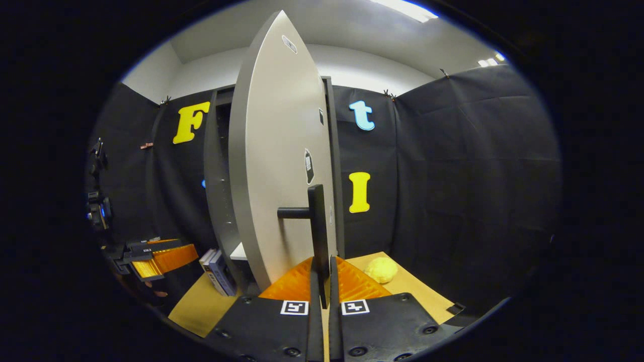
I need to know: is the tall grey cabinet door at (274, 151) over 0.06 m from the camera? Yes.
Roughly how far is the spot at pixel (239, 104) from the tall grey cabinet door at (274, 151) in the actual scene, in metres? About 0.052 m, straight-line.
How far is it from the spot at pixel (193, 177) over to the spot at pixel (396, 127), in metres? Looks like 1.454 m.
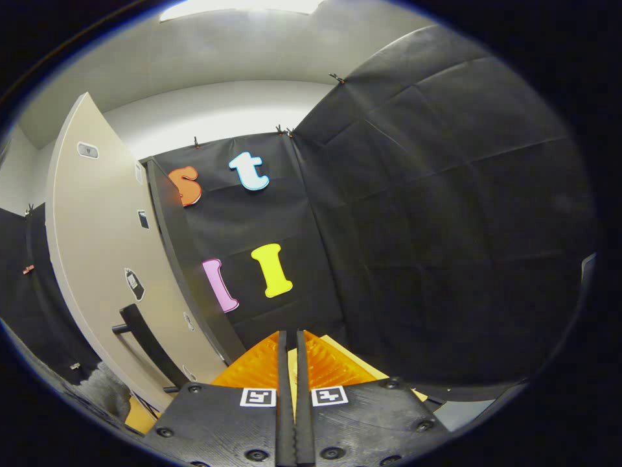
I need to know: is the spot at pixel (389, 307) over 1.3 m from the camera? No.
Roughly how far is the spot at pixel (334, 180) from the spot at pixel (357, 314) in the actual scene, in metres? About 0.804 m, straight-line.
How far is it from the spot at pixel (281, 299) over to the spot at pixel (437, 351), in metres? Looks like 0.808 m.
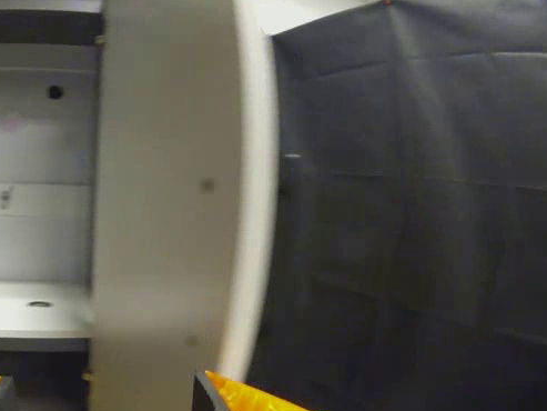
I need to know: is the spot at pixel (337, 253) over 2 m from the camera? No.
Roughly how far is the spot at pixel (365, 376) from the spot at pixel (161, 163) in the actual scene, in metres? About 0.893 m, straight-line.
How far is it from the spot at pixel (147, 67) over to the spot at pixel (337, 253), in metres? Looks like 0.853 m.
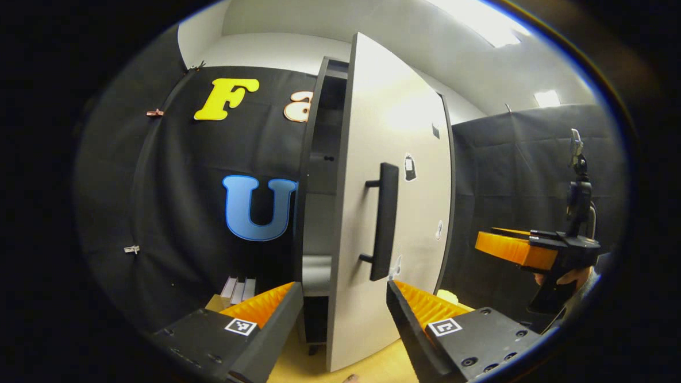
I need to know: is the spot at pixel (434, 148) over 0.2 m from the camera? Yes.
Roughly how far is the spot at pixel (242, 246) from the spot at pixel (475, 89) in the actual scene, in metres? About 2.978 m, straight-line.
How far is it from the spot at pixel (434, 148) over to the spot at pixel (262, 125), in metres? Looks like 0.736 m.
